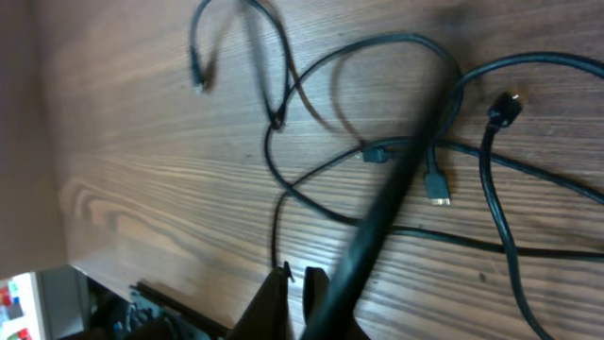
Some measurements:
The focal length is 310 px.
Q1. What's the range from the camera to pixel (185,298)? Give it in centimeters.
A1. 47.1

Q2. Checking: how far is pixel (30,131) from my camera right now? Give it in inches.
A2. 28.8

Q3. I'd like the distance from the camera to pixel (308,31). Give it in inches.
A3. 11.0

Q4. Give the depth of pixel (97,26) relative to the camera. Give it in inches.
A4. 20.8

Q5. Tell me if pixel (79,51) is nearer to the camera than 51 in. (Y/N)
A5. Y

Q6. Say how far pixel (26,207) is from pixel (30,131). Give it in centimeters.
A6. 18.2

